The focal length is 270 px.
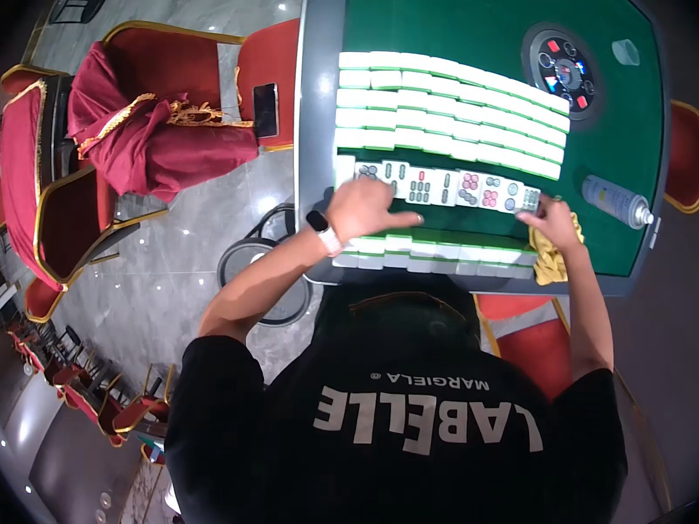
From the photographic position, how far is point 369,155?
0.407m

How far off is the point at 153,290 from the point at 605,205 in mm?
2321

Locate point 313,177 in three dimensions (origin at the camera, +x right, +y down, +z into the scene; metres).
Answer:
(-0.060, -0.140, 0.429)

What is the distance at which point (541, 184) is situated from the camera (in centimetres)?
39.2

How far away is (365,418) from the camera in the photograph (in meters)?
0.191

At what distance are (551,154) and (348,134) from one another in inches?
13.21

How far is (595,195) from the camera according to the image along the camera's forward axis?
0.355 metres

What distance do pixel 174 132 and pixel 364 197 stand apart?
448 millimetres

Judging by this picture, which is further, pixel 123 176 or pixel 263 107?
pixel 263 107

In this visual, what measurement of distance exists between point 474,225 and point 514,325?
1556 millimetres

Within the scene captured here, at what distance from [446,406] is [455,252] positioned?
0.916ft

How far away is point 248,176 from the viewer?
119.6 cm

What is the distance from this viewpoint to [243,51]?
0.571m

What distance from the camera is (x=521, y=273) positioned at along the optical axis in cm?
44.0

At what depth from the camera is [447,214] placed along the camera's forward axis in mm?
448

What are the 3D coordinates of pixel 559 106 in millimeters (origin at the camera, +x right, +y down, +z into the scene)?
(342, -259, 285)

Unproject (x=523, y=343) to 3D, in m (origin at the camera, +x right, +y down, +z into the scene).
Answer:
(0.637, 0.299, 0.806)

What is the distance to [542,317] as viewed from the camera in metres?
1.465

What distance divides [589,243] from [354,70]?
0.608 meters
